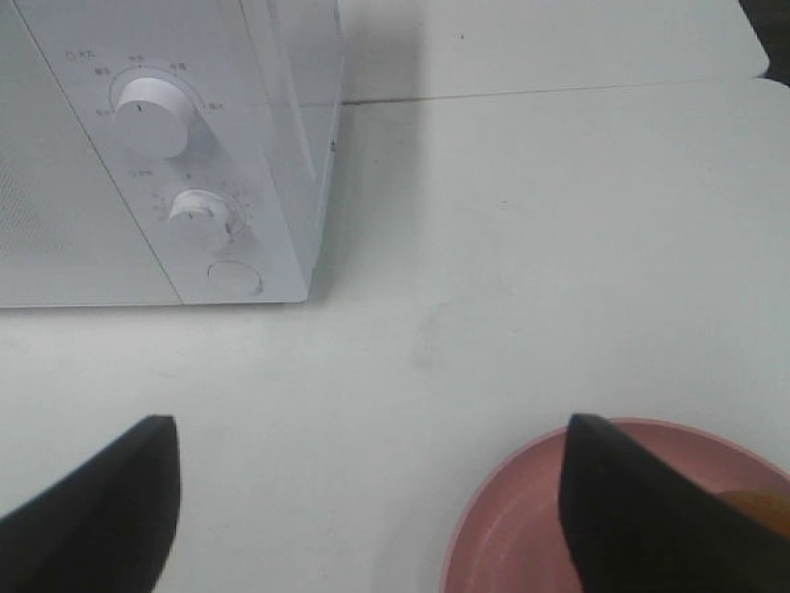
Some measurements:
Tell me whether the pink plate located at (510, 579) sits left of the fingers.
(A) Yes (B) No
B
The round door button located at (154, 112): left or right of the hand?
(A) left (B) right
A
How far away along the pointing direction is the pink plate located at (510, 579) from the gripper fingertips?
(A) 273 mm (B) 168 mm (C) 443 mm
B
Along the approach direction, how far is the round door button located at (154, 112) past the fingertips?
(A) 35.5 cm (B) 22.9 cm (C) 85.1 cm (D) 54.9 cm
B
